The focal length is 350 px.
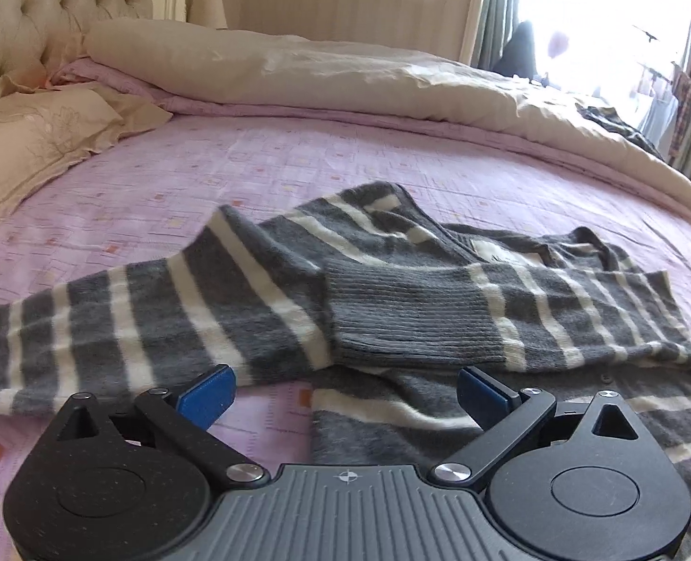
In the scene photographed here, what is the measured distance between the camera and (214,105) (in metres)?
0.54

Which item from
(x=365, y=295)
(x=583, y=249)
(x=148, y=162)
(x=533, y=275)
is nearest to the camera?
(x=365, y=295)

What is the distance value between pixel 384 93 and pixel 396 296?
473mm

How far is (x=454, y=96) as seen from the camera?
21.24 inches

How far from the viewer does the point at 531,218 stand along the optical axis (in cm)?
33.9

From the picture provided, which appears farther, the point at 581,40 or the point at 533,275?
the point at 581,40

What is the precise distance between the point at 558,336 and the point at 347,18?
7.080 feet

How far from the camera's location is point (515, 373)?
0.552ft

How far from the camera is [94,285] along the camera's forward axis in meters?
0.18

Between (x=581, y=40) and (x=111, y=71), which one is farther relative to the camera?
(x=581, y=40)

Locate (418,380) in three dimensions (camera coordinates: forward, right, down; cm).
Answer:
(15.6, 3.4, 4.6)

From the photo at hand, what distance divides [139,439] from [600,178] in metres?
0.83

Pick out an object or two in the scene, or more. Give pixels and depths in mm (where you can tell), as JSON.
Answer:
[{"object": "cream pillow", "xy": [35, 134]}, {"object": "cream duvet", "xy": [351, 82], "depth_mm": 527}, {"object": "wide bed", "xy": [304, 162], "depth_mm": 378}]

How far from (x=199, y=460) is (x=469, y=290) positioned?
0.593ft

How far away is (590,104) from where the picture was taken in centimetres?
91.3

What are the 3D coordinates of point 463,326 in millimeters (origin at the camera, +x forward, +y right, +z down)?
(186, 66, 25)

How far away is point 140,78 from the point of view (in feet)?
1.65

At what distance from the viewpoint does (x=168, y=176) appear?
324mm
